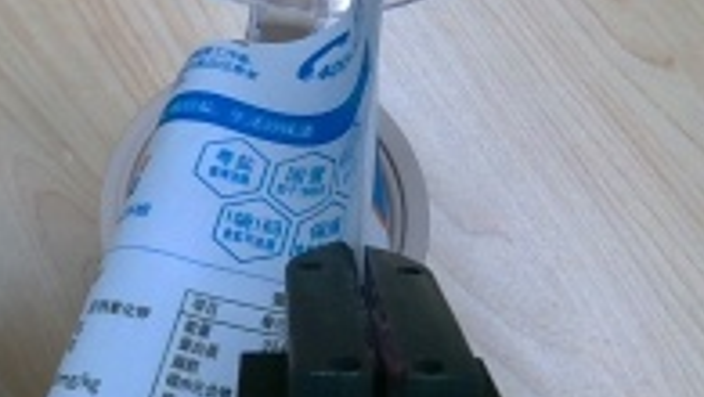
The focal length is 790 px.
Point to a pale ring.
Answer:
(409,185)

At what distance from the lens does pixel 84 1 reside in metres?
0.286

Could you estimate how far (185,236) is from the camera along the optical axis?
5.05 inches

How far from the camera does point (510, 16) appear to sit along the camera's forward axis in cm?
31.2

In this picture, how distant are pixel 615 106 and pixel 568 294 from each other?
7.5 centimetres

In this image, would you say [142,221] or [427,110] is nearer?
[142,221]

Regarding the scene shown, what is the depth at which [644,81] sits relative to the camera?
315 mm

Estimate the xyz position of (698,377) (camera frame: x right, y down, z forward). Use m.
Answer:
(0.127, 0.066, 0.293)

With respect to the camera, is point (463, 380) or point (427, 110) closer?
point (463, 380)

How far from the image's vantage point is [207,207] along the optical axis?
0.437 ft

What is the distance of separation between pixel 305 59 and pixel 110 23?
0.160 meters

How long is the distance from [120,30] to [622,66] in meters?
0.189

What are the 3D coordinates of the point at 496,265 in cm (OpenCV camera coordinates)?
(5.2, 2.5, 28.9)

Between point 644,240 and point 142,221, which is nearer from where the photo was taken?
point 142,221

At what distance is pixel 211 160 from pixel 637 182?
0.212 metres

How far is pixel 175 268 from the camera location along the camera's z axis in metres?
0.124

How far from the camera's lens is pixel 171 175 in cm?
13.6

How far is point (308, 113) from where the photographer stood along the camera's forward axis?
0.146 m
